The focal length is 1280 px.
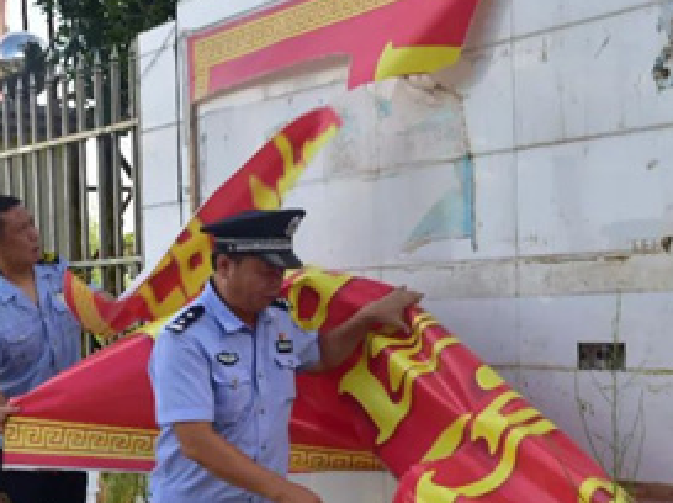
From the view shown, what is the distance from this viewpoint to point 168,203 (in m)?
5.46

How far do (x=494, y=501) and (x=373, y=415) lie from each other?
683 mm

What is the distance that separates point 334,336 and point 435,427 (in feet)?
1.58

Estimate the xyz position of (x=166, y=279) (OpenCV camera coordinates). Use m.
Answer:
(-0.60, 0.10, 4.62)

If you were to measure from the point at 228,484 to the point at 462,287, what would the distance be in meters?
1.07

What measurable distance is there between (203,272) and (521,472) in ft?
5.72

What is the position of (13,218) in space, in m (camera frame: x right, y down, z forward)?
(-1.21, -0.12, 4.95)

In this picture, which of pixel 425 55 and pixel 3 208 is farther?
pixel 3 208

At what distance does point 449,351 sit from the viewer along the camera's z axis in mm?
3635

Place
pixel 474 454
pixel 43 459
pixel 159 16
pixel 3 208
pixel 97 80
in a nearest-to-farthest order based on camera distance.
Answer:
1. pixel 474 454
2. pixel 43 459
3. pixel 3 208
4. pixel 97 80
5. pixel 159 16

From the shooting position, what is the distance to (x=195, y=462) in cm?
342

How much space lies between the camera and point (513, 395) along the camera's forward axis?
11.3 ft

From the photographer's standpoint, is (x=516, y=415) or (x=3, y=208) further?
(x=3, y=208)

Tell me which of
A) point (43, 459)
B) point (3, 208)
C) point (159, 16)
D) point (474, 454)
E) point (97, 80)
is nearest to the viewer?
point (474, 454)

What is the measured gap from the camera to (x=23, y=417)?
4080 millimetres

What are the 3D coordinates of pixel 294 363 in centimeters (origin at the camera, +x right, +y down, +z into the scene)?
(-12, 32, 366)

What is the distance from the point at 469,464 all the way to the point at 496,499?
0.18 meters

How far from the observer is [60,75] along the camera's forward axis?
6.31 meters

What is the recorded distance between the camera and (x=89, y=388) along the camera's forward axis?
404 cm

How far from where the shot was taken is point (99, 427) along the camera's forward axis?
405 centimetres

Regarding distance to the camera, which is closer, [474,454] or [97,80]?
[474,454]

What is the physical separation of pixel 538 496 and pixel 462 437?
1.20 feet

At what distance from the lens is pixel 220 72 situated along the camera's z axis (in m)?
5.18
